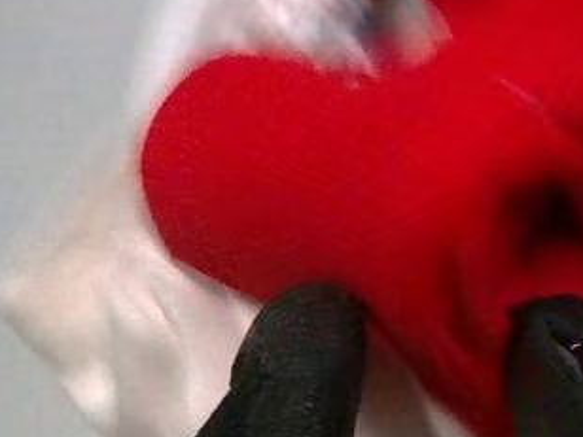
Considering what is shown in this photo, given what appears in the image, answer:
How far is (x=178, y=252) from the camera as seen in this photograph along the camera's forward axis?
12.7 centimetres

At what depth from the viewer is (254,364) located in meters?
0.08

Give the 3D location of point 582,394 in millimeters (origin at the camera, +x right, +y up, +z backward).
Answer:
(27, -16, -70)

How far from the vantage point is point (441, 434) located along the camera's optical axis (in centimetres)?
10.0

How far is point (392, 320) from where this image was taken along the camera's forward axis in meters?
0.09

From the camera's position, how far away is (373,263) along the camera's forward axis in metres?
0.09

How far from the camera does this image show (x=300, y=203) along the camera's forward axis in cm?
10.4

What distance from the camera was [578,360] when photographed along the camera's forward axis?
7.4cm

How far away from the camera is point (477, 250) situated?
0.09 metres

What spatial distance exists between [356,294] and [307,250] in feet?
0.04

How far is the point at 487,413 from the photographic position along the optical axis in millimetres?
87

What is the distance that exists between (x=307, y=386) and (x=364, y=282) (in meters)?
0.02

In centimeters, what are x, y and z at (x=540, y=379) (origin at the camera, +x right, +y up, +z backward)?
(2.5, -1.6, -7.6)

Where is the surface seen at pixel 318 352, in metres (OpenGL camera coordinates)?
(0.003, -0.013, -0.077)
